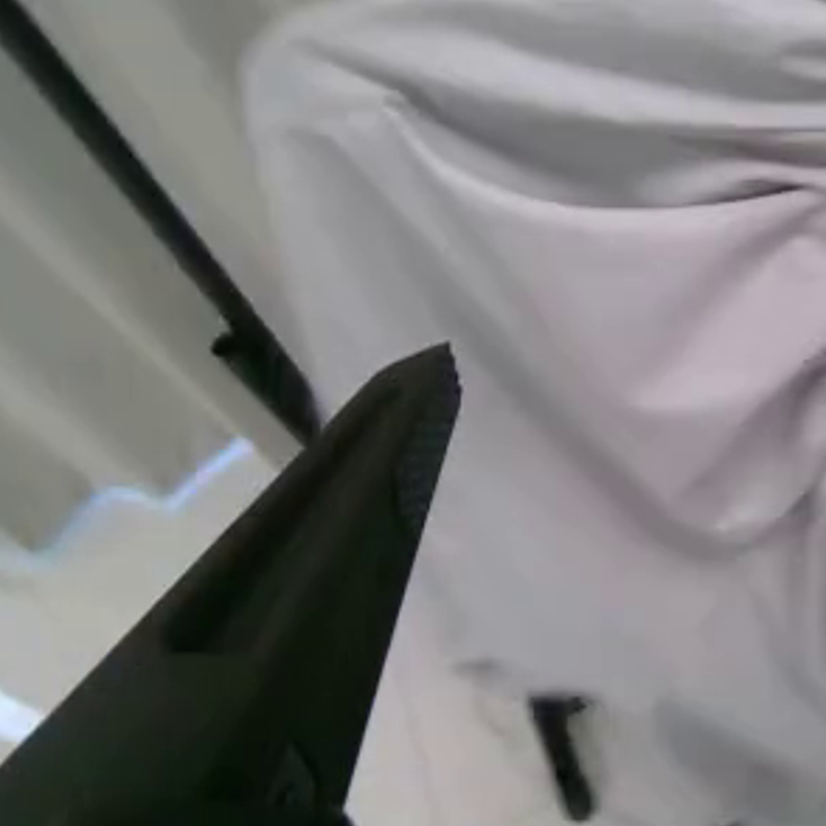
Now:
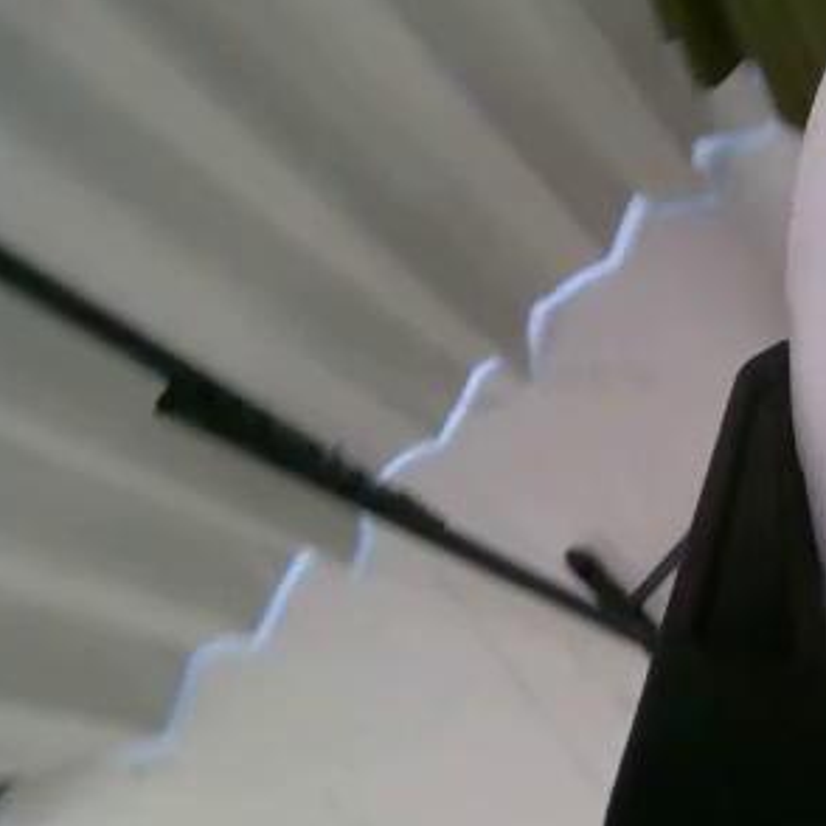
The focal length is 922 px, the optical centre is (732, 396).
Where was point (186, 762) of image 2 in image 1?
[48, 589]
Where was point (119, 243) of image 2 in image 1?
[211, 119]
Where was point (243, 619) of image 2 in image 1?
[159, 478]
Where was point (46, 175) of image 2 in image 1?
[176, 40]
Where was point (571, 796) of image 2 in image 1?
[393, 776]
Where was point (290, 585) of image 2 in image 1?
[220, 467]
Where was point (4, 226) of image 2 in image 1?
[118, 66]
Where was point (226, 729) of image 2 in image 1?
[99, 574]
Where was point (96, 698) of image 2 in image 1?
out of view
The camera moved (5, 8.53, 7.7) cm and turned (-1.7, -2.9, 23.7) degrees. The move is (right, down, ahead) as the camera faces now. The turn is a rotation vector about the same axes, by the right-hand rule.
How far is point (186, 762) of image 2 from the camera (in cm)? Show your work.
In image 1: (48, 589)
Lens distortion: too large to triangulate
Depth ≈ 142.7 cm
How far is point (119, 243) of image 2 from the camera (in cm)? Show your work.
In image 1: (211, 119)
Lens distortion: too large to triangulate
Depth ≈ 110.2 cm
